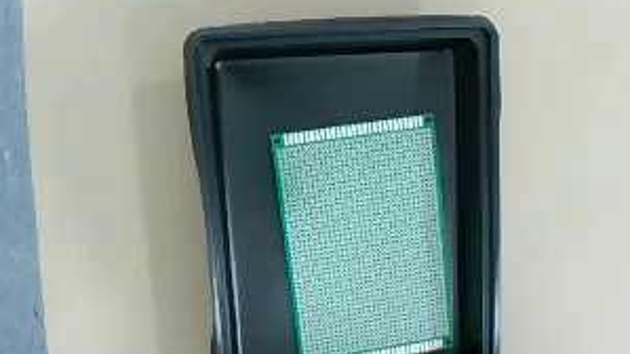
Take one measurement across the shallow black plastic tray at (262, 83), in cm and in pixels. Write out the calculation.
True size ≈ 13.2 cm
Edges: (208, 235), (496, 217)
Apparent size = √((496 - 208)² + (235 - 217)²) = 289 px
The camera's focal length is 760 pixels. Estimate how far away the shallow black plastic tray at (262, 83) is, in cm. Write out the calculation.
Depth = focal length × true size / apparent size = 760 × 13.2 / 289 = 34.7 cm
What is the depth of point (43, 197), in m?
0.34
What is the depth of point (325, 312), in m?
0.37
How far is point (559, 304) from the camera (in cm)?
38.3
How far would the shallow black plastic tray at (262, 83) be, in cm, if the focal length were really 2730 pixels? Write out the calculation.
Depth = focal length × true size / apparent size = 2730 × 13.2 / 289 = 124.7 cm
